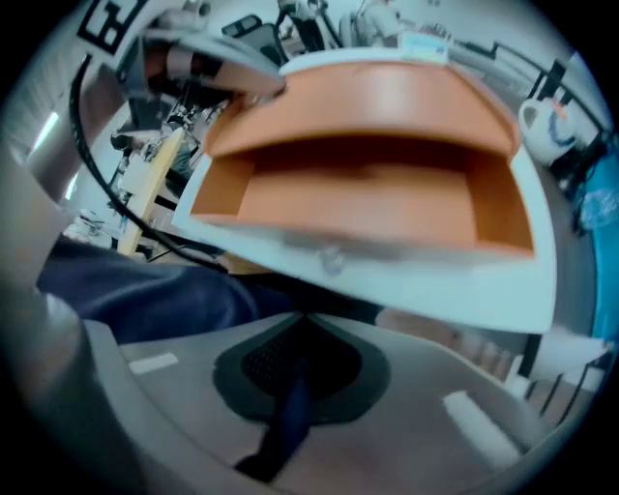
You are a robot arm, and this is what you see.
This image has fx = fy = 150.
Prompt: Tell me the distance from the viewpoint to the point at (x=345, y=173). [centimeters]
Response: 13.5 centimeters.

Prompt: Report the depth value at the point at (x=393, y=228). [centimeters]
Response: 11.3 centimeters.

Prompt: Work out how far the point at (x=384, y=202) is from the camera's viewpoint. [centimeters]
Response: 11.8 centimeters.

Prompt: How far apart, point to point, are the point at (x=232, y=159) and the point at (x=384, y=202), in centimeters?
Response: 18.5 centimeters.

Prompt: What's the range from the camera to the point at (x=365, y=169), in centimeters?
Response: 12.8 centimeters.

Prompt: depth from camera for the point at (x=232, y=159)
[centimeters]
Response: 16.0 centimeters.

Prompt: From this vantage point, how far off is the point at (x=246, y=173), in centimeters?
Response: 18.0 centimeters.

